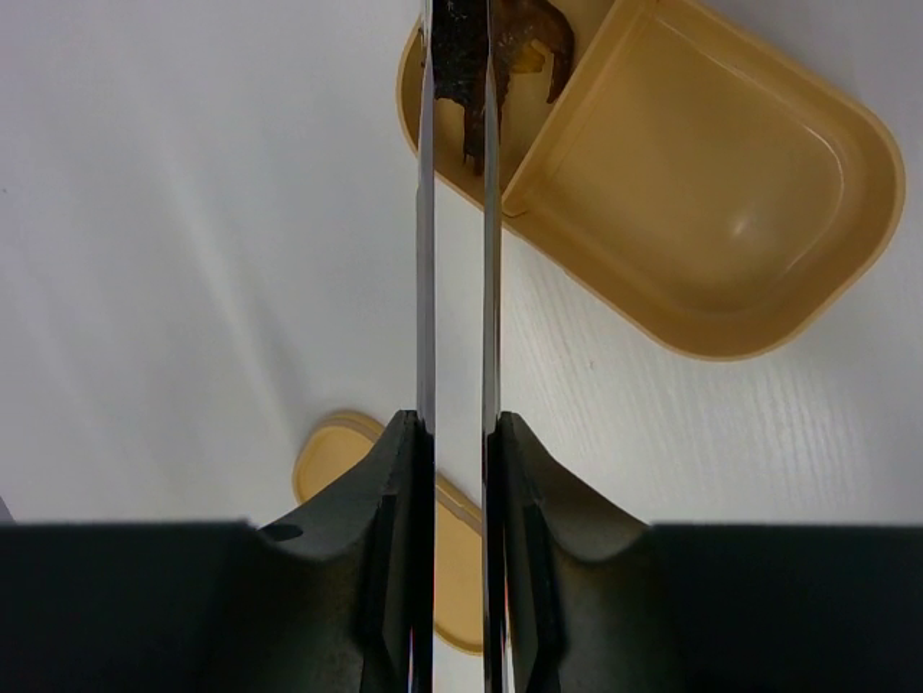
The lunch box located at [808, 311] sideways from the fingers: how far, in cm? Positive means right.
+12.7
The divider sideways from the fingers: how far, in cm? Positive means right.
+3.9
Need depth of the divider from the camera. I need it in cm.
21.8
What's the camera's distance to the lunch box, in cm?
20.5
